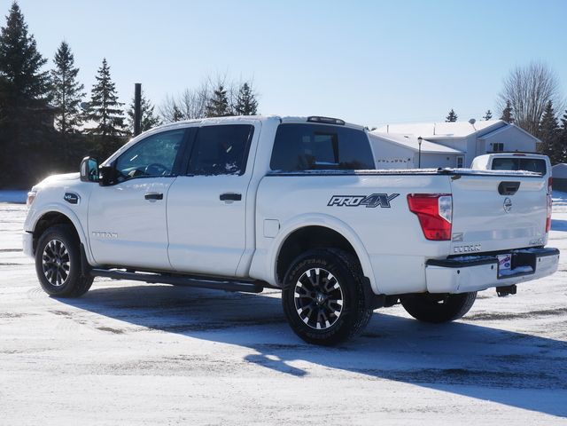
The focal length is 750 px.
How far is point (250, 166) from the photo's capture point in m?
7.27

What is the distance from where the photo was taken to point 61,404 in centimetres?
489

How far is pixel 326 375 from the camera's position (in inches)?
225

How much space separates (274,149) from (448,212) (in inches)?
81.4

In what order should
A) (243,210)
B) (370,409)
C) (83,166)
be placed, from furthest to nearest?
(83,166) > (243,210) > (370,409)

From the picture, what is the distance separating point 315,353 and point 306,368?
536mm

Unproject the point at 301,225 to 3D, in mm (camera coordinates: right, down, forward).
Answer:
(163, 115, 6723)

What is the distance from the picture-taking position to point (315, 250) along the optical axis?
6.73 m

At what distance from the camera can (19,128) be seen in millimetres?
52844

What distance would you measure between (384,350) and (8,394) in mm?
3179

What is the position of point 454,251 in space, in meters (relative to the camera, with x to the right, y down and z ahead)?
(1.39, 0.31, 6.07)

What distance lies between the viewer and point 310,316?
672cm

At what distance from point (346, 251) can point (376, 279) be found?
0.49 metres

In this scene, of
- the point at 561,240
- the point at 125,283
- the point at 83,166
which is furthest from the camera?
the point at 561,240

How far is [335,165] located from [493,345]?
240cm

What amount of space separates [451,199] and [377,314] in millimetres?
2889

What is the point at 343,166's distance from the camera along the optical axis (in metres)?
7.94

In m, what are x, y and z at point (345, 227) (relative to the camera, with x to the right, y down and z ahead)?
(0.54, 0.13, 6.44)

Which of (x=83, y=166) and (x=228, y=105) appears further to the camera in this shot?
(x=228, y=105)

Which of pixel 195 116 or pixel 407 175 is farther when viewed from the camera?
pixel 195 116

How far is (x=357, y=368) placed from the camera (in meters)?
5.95

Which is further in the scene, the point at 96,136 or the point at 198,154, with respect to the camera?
the point at 96,136

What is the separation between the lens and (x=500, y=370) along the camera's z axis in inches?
235
